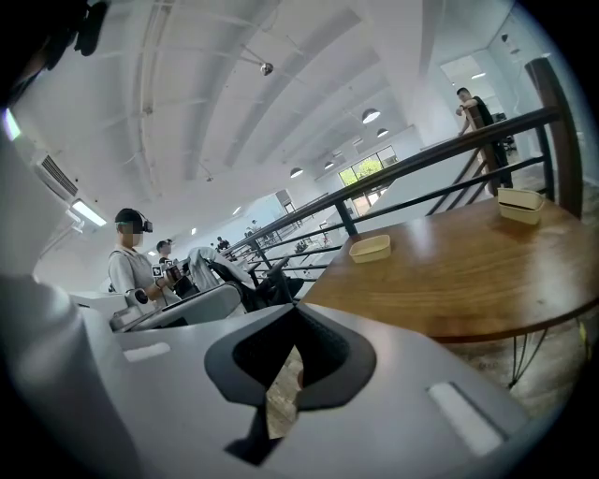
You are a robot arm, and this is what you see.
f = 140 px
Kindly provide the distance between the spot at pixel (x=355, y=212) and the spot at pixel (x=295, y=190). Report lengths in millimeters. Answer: 2964 millimeters
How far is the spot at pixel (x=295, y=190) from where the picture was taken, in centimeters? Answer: 602.0 centimeters
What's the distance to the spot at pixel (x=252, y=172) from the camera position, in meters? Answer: 4.993 meters
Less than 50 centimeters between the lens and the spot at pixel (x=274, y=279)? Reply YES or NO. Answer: NO
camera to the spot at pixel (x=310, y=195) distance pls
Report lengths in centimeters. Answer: 620.0 centimeters
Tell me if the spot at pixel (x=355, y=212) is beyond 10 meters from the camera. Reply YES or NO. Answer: NO
